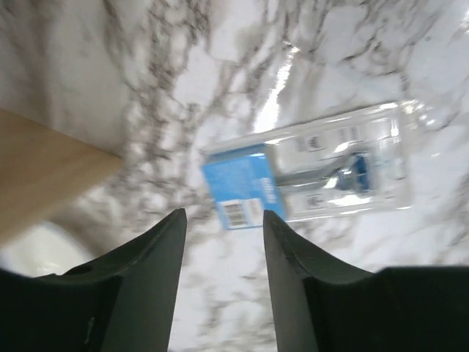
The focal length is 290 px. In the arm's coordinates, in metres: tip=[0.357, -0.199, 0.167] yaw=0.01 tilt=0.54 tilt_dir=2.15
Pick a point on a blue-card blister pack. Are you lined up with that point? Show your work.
Blue-card blister pack: pixel (341, 164)
Spot straight below the gripper: (277, 138)
Gap right in the picture ≈ 0.062 m
Gap up in the picture ≈ -0.021 m
Picture right, in the arm's axes = (cos(yaw), sin(yaw)) = (cos(0.01), sin(0.01)) = (1.000, 0.010)
Picture up, in the arm's axes = (-sin(yaw), cos(yaw)) = (-0.010, 1.000)
Move = gap right × picture right + gap up × picture up = 0.062 × (1.000, 0.010) + (-0.021) × (-0.010, 1.000) = (0.062, -0.020) m
New position = tip + move = (0.357, -0.199) + (0.062, -0.020) = (0.419, -0.219) m
Length of the move = √(0.062² + (-0.020)²) = 0.065 m
Lined up (within 0.02 m)? 0.065 ≥ 0.02, so no
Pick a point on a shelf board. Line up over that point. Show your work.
Shelf board: pixel (47, 168)
Spot straight below the gripper: (277, 138)
Gap right in the picture ≈ -0.220 m
Gap up in the picture ≈ -0.030 m
Picture right, in the arm's axes = (cos(yaw), sin(yaw)) = (cos(0.01), sin(0.01)) = (1.000, 0.010)
Picture up, in the arm's axes = (-sin(yaw), cos(yaw)) = (-0.010, 1.000)
Move = gap right × picture right + gap up × picture up = -0.220 × (1.000, 0.010) + (-0.030) × (-0.010, 1.000) = (-0.220, -0.032) m
New position = tip + move = (0.357, -0.199) + (-0.220, -0.032) = (0.137, -0.231) m
Length of the move = √((-0.220)² + (-0.032)²) = 0.222 m
Lined up already (within 0.02 m)? 0.222 ≥ 0.02, so no
